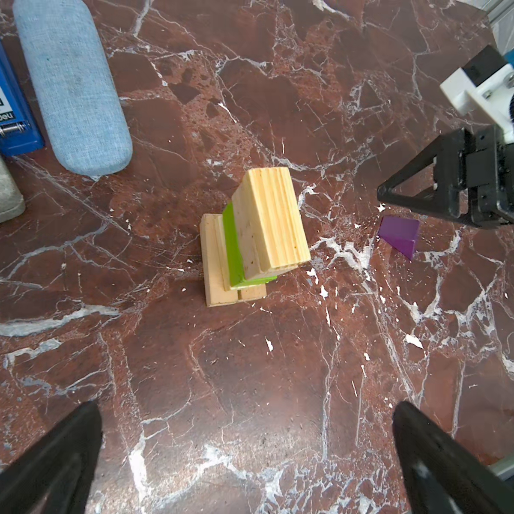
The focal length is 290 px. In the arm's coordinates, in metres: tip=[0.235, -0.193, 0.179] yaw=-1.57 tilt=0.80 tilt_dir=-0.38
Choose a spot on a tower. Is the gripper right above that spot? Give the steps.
Tower: pixel (258, 236)
Going straight down, the gripper lands at: (174, 372)
Error right in the picture ≈ 0.031 m
Error up in the picture ≈ 0.083 m
Picture right, in the arm's axes = (cos(yaw), sin(yaw)) = (cos(-1.57), sin(-1.57)) = (0.001, -1.000)
Picture up, in the arm's axes = (-sin(yaw), cos(yaw)) = (1.000, 0.001)
Move = error right × picture right + error up × picture up = 0.031 × (0.001, -1.000) + 0.083 × (1.000, 0.001) = (0.083, -0.031) m
Goal = tip + move = (0.235, -0.193) + (0.083, -0.031) = (0.318, -0.224) m
Distance to move = √(0.083² + (-0.031)²) = 0.089 m
Lined up (within 0.02 m)? 0.089 ≥ 0.02, so no
